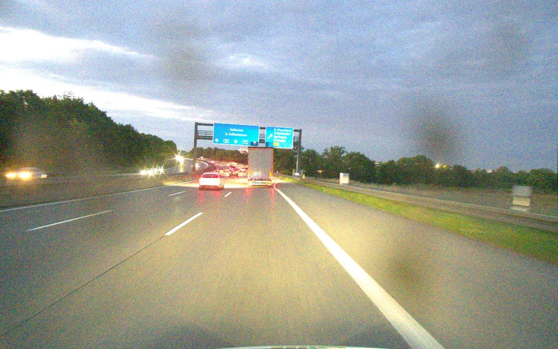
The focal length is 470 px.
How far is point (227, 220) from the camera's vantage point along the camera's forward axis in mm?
15447

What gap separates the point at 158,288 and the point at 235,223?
26.6 ft

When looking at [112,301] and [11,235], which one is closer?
[112,301]

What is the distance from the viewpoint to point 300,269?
757 centimetres

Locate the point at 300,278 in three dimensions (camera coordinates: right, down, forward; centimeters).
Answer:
(25, 151, 693)

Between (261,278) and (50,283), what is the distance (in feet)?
9.51

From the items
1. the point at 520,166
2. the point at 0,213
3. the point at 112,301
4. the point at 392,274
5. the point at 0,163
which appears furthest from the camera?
the point at 0,163

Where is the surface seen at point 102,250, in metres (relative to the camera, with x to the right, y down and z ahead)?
(-3.51, 1.46, 9.11)

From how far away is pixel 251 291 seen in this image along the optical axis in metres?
6.08

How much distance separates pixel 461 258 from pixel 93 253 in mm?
6864

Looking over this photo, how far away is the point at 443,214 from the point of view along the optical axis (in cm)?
1515

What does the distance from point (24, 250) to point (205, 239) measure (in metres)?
3.69

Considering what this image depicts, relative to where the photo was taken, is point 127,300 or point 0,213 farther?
point 0,213

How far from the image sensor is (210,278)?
22.5 feet

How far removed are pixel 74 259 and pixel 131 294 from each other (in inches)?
111

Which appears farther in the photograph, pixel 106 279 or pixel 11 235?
pixel 11 235

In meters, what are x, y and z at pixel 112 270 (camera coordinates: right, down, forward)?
(-2.69, 1.47, 7.37)

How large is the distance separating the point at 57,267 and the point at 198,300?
3.18m

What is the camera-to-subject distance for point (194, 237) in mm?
11313

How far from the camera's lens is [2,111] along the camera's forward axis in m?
67.5

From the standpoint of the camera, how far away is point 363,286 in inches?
251

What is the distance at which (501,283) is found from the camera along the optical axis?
6717mm

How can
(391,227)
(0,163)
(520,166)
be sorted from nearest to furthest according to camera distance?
(520,166), (391,227), (0,163)
